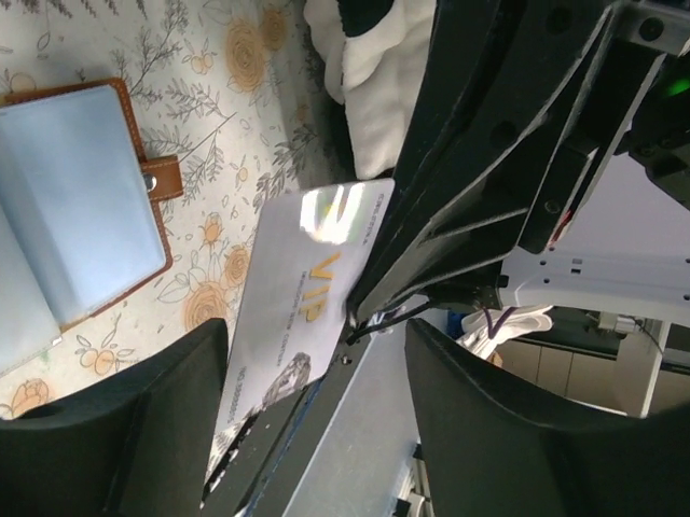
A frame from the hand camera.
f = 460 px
<question>Say whether point (442,410) sits closer to the lens than point (419,335) does. Answer yes or no.</question>
<answer>yes</answer>
<question>how far away is point (367,211) from the camera in this shot
[inches] Digits only.</question>
<answer>6</answer>
<question>Can you estimate how far point (581,284) is from point (148,367) in inches? Digits only.</question>
<answer>17</answer>
<question>How much distance separates the camera from point (148,367) in inches? Digits only.</question>
<answer>4</answer>
